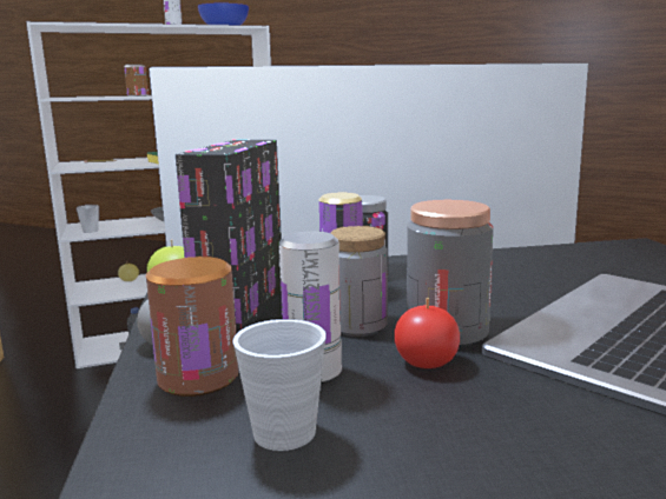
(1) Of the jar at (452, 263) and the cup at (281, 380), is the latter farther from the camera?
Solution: nope
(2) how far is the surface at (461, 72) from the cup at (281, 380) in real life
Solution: about 0.878 meters
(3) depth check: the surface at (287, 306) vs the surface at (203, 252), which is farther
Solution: the surface at (203, 252)
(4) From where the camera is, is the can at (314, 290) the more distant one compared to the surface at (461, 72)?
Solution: nope
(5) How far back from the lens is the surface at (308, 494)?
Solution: about 0.407 meters
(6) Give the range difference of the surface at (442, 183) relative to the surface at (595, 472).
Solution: about 0.776 meters
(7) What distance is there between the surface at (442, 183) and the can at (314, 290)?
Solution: about 0.729 meters
